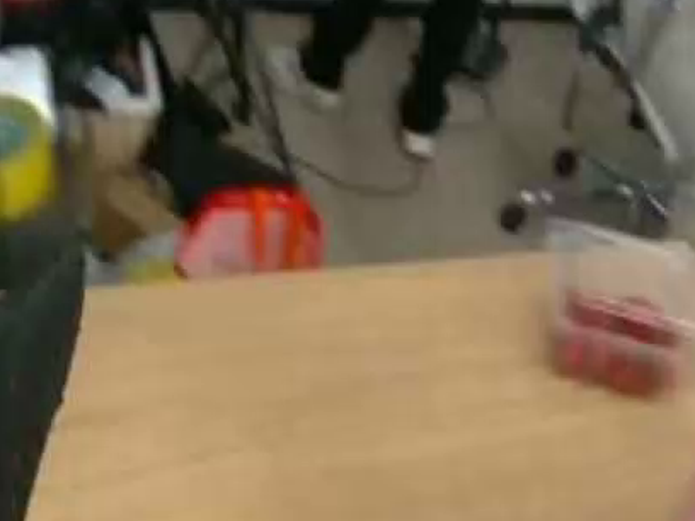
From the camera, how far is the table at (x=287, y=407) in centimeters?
61 centimetres
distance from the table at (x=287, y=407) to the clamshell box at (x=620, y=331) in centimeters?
27 centimetres
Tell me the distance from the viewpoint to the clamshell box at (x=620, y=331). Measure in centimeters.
67 centimetres
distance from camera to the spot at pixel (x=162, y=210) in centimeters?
192 centimetres
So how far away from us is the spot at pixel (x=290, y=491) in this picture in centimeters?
56 centimetres
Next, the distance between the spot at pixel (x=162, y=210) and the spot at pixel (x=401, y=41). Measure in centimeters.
135 centimetres
